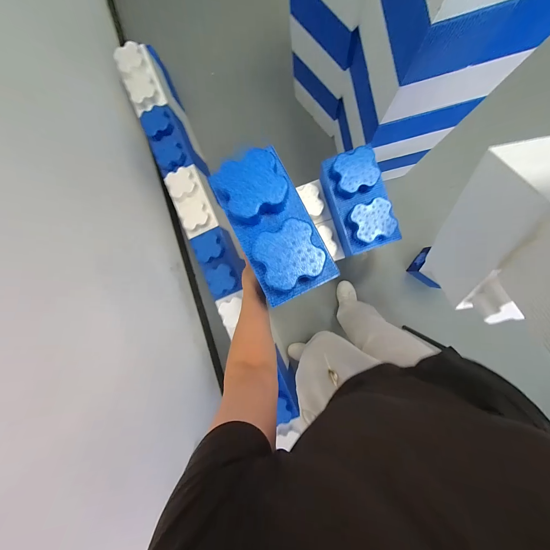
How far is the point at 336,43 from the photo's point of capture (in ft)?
2.764

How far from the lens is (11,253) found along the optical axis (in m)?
0.386

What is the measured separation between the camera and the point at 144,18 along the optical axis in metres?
1.513

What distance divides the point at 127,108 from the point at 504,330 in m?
2.142

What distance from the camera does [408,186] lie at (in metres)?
1.292

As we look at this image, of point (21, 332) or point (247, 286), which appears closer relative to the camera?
point (21, 332)

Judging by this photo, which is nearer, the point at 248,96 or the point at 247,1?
the point at 247,1

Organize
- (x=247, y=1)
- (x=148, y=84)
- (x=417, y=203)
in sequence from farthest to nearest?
(x=247, y=1), (x=417, y=203), (x=148, y=84)

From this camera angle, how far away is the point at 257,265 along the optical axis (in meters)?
0.499

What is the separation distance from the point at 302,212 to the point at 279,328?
3.450ft

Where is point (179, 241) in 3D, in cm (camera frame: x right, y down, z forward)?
(-55.1, -19.4, 144.6)

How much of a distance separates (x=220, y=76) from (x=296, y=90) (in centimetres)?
79.7

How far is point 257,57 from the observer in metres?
1.686

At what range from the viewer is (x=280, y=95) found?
1832 millimetres

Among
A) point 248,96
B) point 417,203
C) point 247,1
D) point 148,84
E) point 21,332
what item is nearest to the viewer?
point 21,332

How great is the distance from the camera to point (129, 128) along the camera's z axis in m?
1.382

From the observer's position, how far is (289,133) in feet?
6.382

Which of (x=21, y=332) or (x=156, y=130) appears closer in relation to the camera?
(x=21, y=332)

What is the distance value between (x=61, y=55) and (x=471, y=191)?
1614 mm

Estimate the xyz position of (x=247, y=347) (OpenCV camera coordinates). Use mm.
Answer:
(-51, 131, 455)

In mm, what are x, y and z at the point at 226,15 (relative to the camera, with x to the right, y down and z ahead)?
(-298, -1596, 1546)

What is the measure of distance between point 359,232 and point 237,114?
1688 mm

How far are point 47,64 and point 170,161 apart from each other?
0.578 meters
